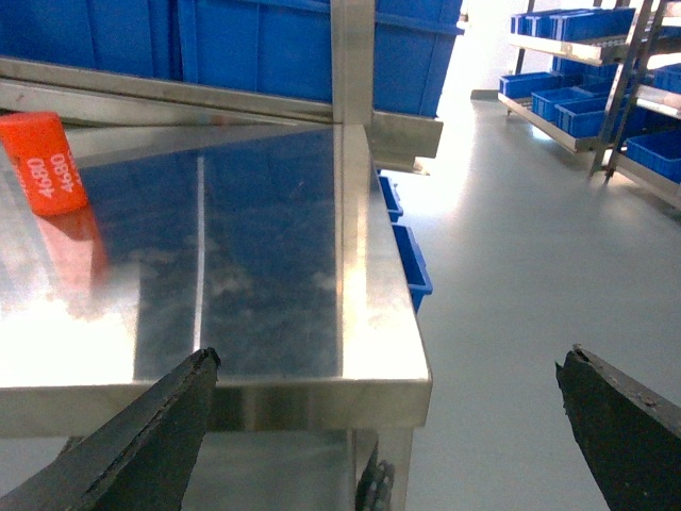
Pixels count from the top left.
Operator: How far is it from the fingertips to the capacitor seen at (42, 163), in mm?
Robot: 404 millimetres.
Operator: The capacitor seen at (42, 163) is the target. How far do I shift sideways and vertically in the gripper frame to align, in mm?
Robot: Left 282 millimetres, down 40 millimetres.
